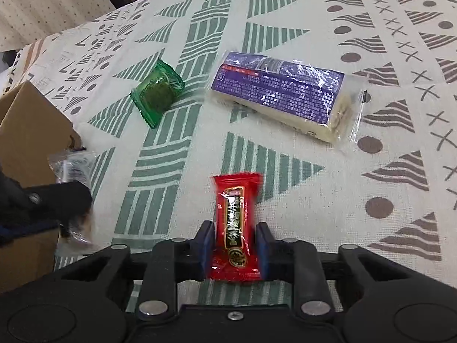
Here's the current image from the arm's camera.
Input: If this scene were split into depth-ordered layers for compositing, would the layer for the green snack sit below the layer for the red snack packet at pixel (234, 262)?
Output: yes
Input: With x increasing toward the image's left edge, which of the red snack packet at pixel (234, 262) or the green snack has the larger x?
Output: the green snack
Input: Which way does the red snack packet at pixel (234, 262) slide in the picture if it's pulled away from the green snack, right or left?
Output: right
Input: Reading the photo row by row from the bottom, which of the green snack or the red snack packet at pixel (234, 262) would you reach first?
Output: the red snack packet
